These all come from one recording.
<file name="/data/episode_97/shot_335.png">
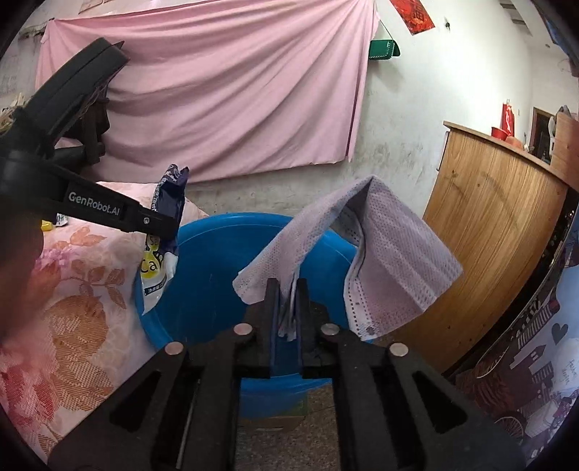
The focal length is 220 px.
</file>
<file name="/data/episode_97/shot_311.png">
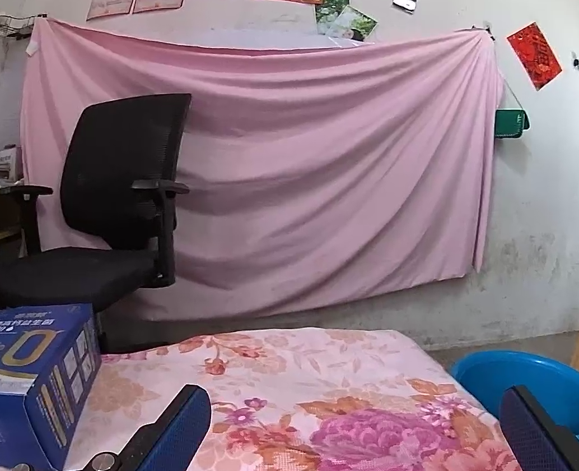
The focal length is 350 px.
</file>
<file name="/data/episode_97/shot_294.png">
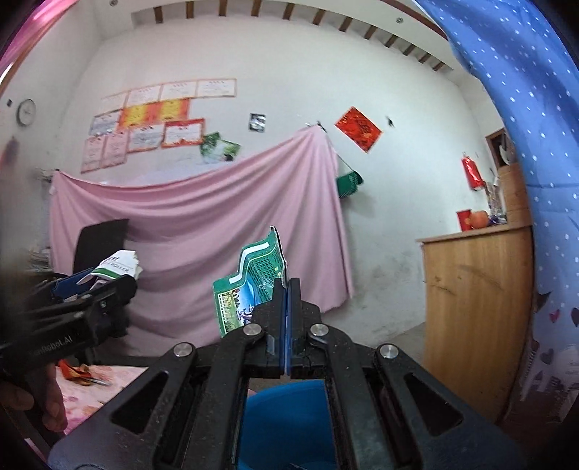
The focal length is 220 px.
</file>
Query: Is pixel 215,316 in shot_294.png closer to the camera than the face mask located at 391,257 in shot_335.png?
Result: No.
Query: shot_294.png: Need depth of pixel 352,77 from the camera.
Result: 160.9 cm.
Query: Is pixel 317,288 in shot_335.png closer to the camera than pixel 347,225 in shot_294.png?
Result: Yes.
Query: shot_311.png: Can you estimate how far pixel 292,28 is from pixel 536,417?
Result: 134.7 cm.
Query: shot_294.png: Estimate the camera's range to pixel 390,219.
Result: 144.8 cm.
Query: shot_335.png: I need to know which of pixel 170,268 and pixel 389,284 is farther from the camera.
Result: Pixel 170,268.
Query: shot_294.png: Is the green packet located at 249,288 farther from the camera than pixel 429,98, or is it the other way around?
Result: Pixel 429,98.
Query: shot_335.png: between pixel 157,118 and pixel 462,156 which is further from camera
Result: Pixel 157,118.
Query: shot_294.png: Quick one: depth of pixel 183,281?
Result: 103.3 cm.
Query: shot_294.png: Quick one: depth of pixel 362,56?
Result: 172.7 cm.
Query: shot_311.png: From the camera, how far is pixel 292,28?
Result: 112.6 cm.
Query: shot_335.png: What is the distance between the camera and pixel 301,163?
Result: 108.1 cm.
